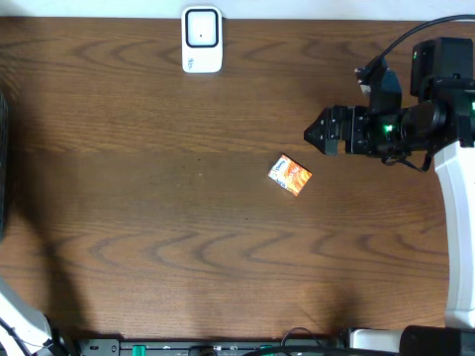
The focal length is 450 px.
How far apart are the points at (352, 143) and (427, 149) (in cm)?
12.1
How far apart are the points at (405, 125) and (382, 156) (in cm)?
8.7
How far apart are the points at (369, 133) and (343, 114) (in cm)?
4.3
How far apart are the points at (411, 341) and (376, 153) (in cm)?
25.3
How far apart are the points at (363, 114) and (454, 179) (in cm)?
18.5
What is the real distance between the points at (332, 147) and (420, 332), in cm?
26.2
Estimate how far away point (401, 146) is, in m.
0.572
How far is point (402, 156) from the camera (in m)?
0.638
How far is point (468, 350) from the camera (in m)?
0.385
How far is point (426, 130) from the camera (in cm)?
47.4
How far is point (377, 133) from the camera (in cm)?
59.4
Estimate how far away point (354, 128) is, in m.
0.605
